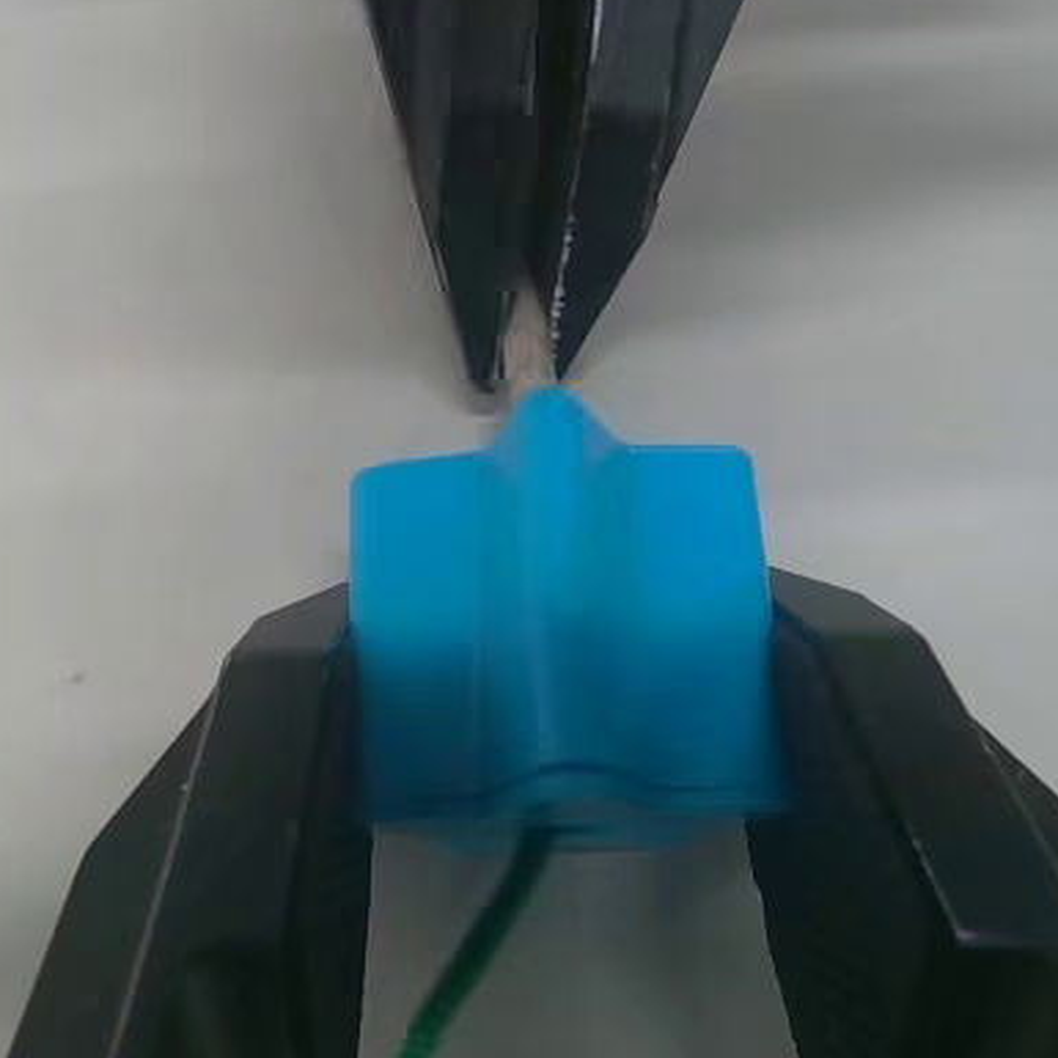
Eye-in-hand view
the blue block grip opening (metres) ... 0.03
